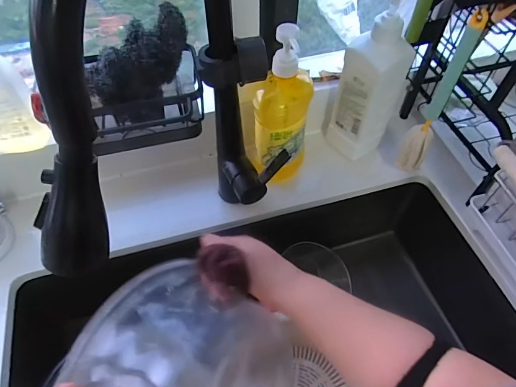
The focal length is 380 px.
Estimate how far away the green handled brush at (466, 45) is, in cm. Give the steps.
Opposite edges: (479, 9), (405, 170)
Physical span across the line of sight ~ 25.0 cm
Span in pixels = sqrt((479 - 405)**2 + (170 - 9)**2) = 177 px
Depth = focal length * physical span / span in pixels = 380 * 25.0 / 177 = 53.7 cm
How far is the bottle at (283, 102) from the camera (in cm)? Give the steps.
Opposite edges: (297, 25), (273, 182)
Physical span across the line of sight ~ 24.0 cm
Span in pixels = sqrt((297 - 273)**2 + (182 - 25)**2) = 159 px
Depth = focal length * physical span / span in pixels = 380 * 24.0 / 159 = 57.4 cm
